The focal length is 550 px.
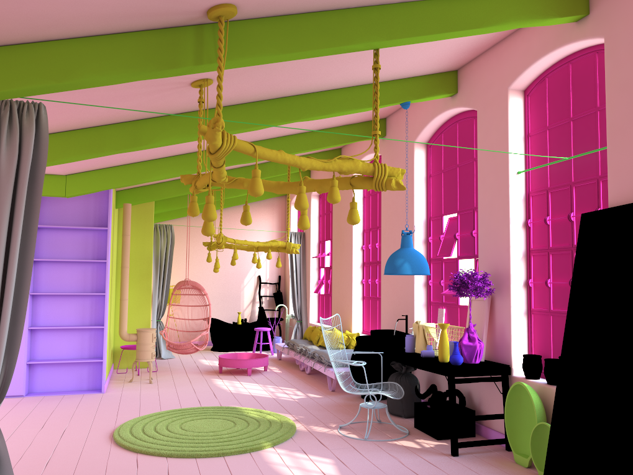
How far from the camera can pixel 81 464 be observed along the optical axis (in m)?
4.77

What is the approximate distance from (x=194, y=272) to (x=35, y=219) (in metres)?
10.1

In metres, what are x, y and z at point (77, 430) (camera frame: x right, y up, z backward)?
(-2.54, -2.05, -5.83)

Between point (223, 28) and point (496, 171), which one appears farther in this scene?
point (496, 171)

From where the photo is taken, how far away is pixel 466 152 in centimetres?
670

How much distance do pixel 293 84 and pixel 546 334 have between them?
3.46 meters

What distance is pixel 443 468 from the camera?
476 cm

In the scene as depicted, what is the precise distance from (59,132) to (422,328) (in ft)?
14.0

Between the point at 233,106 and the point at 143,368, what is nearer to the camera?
the point at 233,106

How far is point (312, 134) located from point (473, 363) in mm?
4163

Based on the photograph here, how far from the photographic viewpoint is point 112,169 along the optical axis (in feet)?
23.8

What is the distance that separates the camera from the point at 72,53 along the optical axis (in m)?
3.37

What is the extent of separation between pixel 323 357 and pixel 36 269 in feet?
14.4

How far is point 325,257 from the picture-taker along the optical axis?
12.2m

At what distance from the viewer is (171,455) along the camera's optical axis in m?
4.97

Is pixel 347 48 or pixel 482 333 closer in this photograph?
pixel 347 48

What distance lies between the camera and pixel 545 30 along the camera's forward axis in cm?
511

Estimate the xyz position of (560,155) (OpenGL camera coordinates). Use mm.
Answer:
(2286, 767, -5168)

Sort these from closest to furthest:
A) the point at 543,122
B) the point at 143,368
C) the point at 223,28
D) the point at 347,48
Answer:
the point at 223,28 < the point at 347,48 < the point at 543,122 < the point at 143,368

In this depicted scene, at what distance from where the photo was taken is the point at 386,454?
16.8ft

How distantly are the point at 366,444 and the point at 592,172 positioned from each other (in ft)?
10.8

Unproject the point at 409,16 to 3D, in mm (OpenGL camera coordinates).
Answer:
(684, 1634, -4090)

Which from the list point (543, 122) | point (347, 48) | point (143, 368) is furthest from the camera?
point (143, 368)
